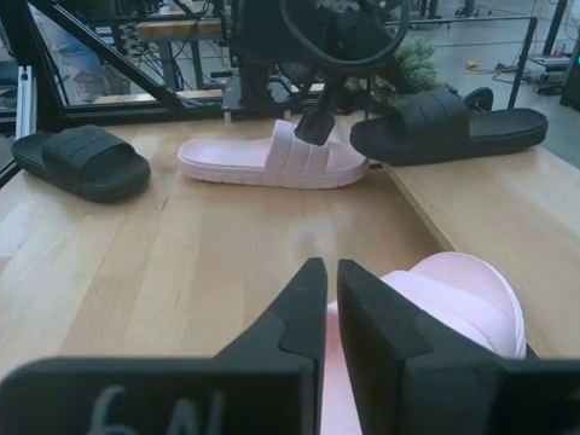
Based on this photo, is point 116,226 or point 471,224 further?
point 116,226

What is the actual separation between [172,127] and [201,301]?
0.441 m

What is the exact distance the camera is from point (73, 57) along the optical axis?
0.742 meters

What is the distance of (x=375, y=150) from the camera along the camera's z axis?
0.433 metres

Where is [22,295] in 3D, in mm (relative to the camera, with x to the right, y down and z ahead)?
(-247, 72, 364)

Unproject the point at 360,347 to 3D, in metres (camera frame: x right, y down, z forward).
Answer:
(0.015, 0.028, 0.084)

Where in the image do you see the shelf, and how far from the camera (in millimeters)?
(540, 207), 364 millimeters

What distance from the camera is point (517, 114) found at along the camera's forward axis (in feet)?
1.536

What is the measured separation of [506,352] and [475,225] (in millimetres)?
162

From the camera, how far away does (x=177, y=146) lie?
625mm

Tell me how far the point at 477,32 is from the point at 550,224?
4.843m

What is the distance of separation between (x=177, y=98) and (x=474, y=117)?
51.2 cm

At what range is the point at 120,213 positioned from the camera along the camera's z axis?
47.0 centimetres

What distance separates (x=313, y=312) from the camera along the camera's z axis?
0.072m

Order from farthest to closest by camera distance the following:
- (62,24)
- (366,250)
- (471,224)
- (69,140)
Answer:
1. (62,24)
2. (69,140)
3. (366,250)
4. (471,224)

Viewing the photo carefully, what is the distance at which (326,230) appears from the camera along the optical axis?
42.4 cm

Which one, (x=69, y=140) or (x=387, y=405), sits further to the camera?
(x=69, y=140)

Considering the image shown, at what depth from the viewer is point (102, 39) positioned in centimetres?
68.6
